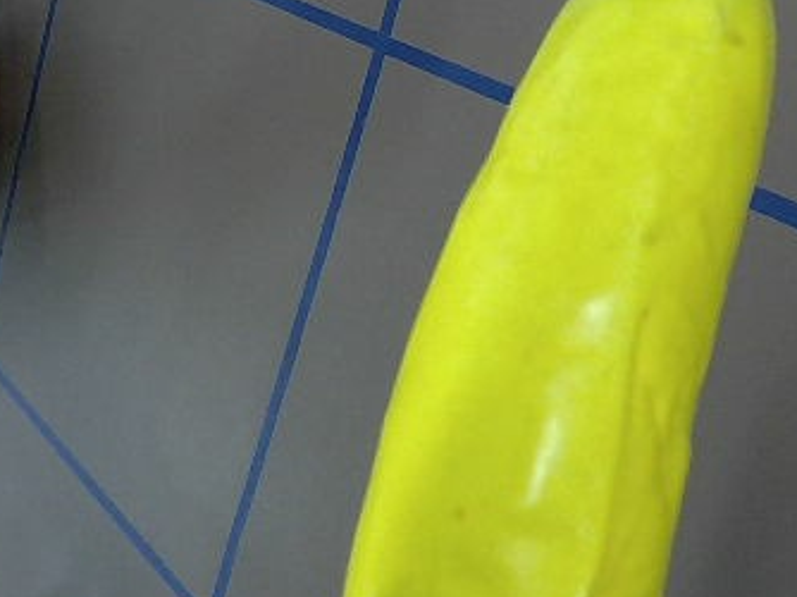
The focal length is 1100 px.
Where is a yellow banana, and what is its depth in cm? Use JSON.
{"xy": [504, 595], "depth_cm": 12.4}
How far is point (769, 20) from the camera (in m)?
0.160
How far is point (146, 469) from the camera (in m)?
0.791
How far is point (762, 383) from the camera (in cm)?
45.5
